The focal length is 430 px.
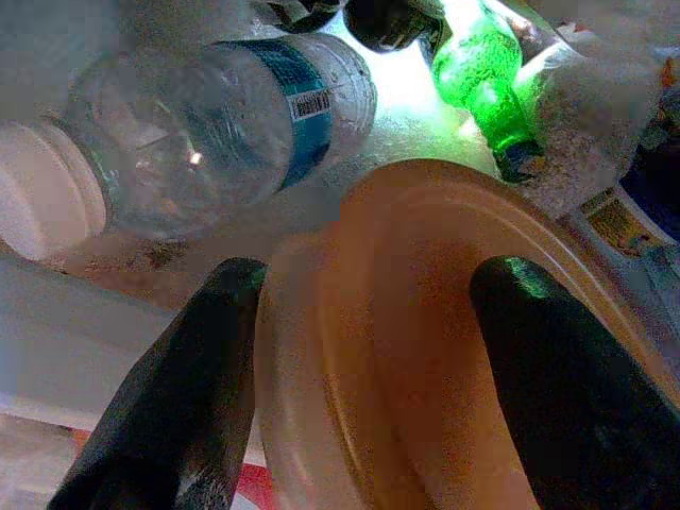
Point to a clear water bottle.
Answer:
(203, 128)

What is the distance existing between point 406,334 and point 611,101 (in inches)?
9.71

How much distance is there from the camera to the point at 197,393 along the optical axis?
0.06m

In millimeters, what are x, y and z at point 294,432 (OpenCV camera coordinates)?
(-8, 29, 70)

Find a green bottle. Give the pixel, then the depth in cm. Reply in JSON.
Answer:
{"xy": [483, 74], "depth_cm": 27.2}

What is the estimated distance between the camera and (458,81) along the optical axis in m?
0.28

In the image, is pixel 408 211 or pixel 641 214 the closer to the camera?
pixel 408 211

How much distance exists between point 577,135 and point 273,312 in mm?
243

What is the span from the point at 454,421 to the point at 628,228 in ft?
0.98

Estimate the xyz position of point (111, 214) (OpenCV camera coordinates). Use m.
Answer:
(-0.056, -0.010, 0.104)

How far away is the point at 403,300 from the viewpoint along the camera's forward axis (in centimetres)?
9.6

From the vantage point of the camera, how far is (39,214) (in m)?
0.09

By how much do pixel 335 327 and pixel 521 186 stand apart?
0.724ft

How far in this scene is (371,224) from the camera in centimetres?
10.0

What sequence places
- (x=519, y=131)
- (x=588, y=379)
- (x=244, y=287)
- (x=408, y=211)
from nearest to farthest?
(x=588, y=379)
(x=244, y=287)
(x=408, y=211)
(x=519, y=131)

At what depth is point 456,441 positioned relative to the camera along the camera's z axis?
0.09 meters

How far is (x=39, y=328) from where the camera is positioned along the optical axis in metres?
0.10

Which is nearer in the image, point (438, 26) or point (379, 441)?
point (379, 441)

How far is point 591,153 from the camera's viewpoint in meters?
0.26
